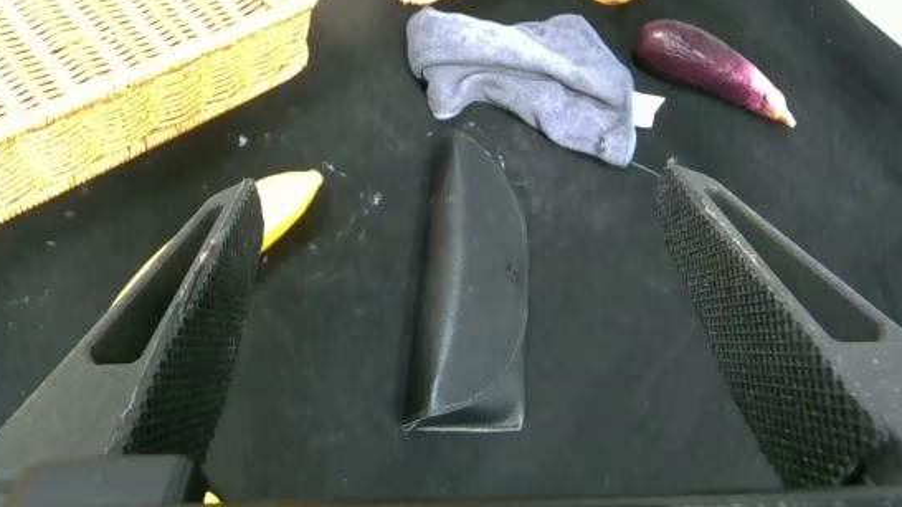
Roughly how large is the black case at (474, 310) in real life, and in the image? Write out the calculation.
Actual size ≈ 16.7 cm
Edge pixels: (462, 431), (491, 152)
Size in pixels = √((491 − 462)² + (431 − 152)²) = 281 px
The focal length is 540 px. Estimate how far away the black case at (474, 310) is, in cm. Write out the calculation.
Distance from the camera = focal length × actual size / size in pixels = 540 × 16.7 / 281 = 32.1 cm
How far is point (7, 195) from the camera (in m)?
0.26
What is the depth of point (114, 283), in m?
0.28
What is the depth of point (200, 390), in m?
0.09
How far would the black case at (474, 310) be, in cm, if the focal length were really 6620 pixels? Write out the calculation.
Distance from the camera = focal length × actual size / size in pixels = 6620 × 16.7 / 281 = 393.4 cm
